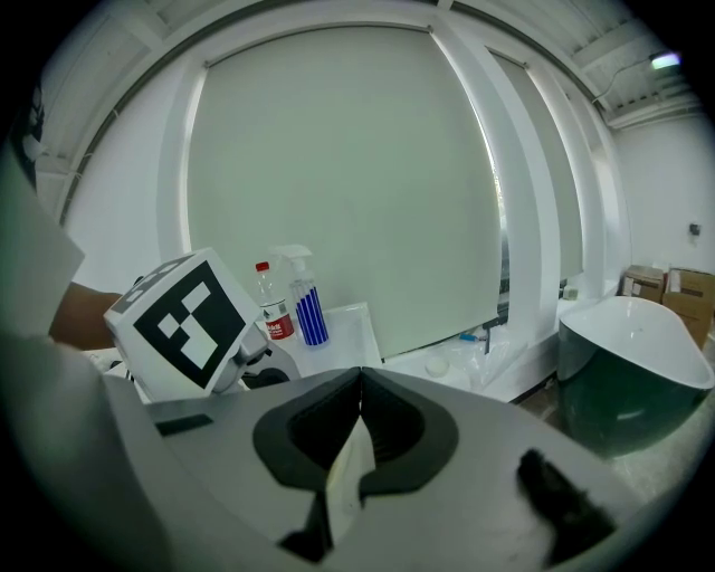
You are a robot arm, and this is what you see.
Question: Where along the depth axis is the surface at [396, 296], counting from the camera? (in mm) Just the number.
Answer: 724

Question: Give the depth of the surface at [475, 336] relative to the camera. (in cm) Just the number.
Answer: 74.0

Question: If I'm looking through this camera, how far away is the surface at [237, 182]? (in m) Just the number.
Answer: 0.556

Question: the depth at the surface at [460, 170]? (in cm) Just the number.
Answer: 65.3

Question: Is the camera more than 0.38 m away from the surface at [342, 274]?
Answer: Yes

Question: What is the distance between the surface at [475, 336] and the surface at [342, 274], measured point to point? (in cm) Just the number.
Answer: 72.7

